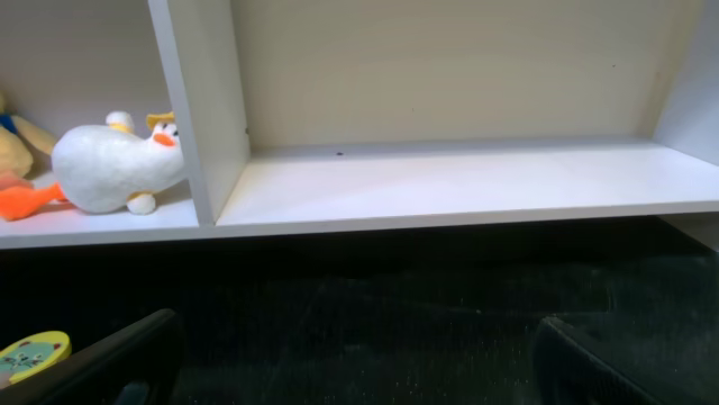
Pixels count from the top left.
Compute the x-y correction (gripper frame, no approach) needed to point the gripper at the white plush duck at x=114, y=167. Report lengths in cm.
20.5 cm left and 4.1 cm down
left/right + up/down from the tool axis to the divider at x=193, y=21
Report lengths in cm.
13.1 cm left and 6.5 cm up
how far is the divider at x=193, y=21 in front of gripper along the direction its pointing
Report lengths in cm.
23.9 cm
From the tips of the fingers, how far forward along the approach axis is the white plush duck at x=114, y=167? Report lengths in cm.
20.3 cm
